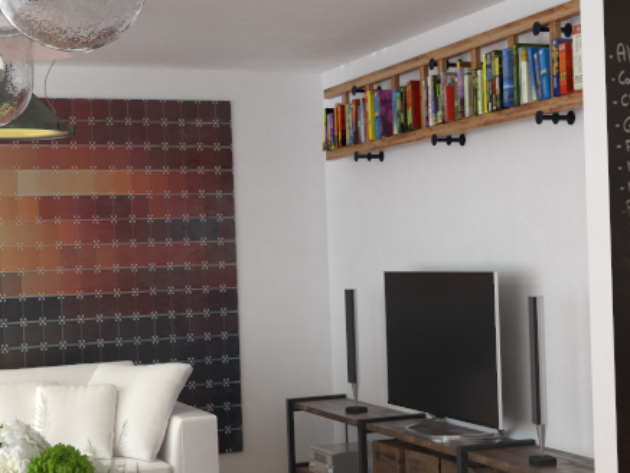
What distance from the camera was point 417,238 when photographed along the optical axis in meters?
6.81

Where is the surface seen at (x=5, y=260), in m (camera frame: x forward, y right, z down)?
(7.36, -1.75, 0.14)

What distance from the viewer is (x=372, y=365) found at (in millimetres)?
7431

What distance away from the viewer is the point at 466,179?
246 inches

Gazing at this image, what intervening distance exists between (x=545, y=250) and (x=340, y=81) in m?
2.57

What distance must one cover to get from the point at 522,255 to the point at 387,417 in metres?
1.39

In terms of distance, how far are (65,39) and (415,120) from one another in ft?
16.7

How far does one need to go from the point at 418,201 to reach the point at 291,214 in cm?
139

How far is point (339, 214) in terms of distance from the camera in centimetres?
786

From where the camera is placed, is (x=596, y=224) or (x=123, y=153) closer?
(x=596, y=224)

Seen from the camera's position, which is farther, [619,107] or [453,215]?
[453,215]

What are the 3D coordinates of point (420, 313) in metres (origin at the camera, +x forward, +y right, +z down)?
(6.34, 0.53, 0.38)

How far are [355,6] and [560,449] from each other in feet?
7.24

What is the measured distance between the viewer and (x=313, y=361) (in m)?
8.01

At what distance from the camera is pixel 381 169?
285 inches

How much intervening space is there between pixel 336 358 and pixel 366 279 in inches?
28.9

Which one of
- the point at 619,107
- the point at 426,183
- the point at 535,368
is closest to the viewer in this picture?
the point at 619,107

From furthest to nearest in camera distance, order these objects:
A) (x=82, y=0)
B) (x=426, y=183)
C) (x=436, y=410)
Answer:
(x=426, y=183), (x=436, y=410), (x=82, y=0)

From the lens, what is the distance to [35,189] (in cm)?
743

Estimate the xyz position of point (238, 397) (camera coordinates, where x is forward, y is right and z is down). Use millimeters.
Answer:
(7820, -463, 981)

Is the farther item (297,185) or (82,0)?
(297,185)

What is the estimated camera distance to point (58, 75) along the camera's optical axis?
7505 millimetres

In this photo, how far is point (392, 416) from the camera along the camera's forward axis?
6714 mm
